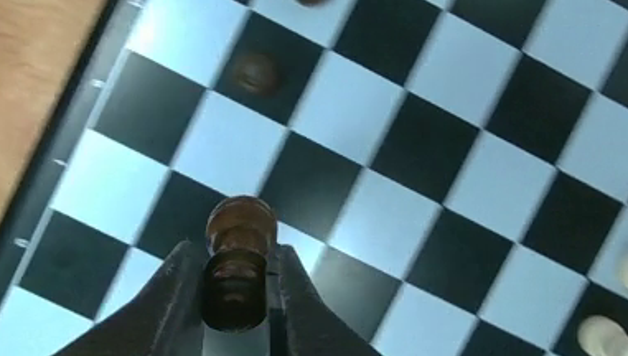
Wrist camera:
- I'd like the distance from the camera to pixel (223, 346).
A. 500 millimeters
B. 262 millimeters
C. 956 millimeters
- B
- In this image, is pixel (149, 175) over 190 millimeters away from the camera?
A. Yes
B. No
- A
- What's the distance from my viewpoint to pixel (61, 79)?
A. 259 millimeters
B. 500 millimeters
C. 70 millimeters
D. 135 millimeters
- A
- How far into the scene is pixel (414, 328), counting from the camera?
A. 270 millimeters
B. 2468 millimeters
C. 564 millimeters
D. 1180 millimeters
- A
- Tell me how far it is between pixel (414, 328) and pixel (0, 215).
A. 162 millimeters
B. 94 millimeters
C. 31 millimeters
D. 54 millimeters
- A
